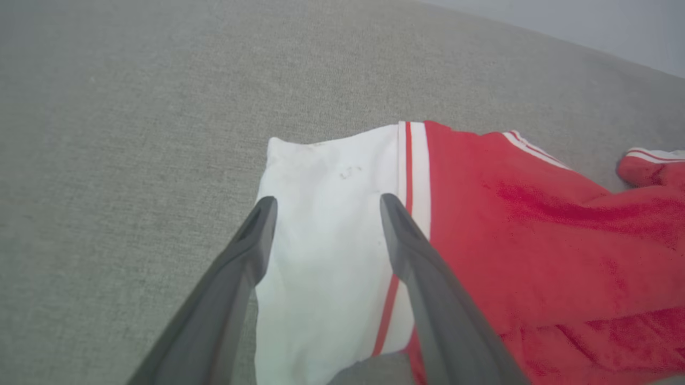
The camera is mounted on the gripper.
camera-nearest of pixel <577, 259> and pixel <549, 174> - pixel <577, 259>
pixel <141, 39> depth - 21.5 cm
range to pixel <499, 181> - 17.0 cm
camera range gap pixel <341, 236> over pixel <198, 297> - 7.9 cm
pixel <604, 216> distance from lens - 15.0 cm
